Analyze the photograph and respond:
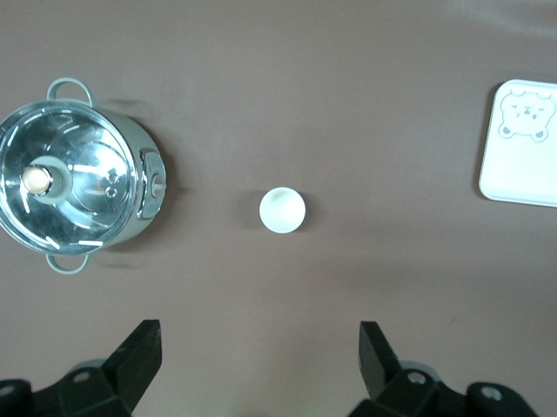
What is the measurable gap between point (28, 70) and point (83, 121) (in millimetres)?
213

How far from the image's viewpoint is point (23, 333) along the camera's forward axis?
27.12 inches

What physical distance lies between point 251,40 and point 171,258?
1.454ft

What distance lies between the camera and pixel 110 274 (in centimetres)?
67.4

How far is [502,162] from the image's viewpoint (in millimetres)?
633

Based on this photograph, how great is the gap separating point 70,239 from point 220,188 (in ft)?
0.879

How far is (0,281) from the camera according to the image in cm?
67.7

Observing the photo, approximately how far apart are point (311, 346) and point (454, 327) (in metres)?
0.292

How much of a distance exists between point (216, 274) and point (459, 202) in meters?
0.496

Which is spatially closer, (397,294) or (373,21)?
(373,21)

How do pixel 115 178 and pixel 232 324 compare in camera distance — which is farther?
pixel 232 324

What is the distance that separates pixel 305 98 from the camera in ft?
2.070

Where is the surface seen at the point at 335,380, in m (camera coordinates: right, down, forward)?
(0.112, 0.347, 0.692)

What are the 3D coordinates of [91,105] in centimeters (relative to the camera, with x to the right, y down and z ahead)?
(-29.6, -16.7, 52.3)

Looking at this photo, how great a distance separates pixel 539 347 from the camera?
67.8cm

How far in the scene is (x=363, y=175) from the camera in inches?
25.42

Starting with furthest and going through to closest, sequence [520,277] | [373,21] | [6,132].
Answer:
[520,277] → [373,21] → [6,132]

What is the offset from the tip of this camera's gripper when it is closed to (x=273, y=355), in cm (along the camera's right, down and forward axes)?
(-0.5, 23.2, 52.3)

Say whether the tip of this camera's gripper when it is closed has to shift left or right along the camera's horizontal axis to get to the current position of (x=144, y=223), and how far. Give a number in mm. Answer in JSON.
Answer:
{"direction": "left", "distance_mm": 230}

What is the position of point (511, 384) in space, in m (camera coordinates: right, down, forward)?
(0.472, 0.354, 0.687)

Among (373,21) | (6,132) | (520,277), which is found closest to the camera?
(6,132)

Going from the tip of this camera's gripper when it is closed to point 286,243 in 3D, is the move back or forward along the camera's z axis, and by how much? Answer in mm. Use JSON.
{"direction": "forward", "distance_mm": 498}

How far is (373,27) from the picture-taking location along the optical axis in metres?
0.615

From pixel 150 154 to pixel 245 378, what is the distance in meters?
0.483

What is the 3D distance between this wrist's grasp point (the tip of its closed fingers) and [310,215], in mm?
499

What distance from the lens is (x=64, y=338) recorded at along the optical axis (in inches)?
27.14
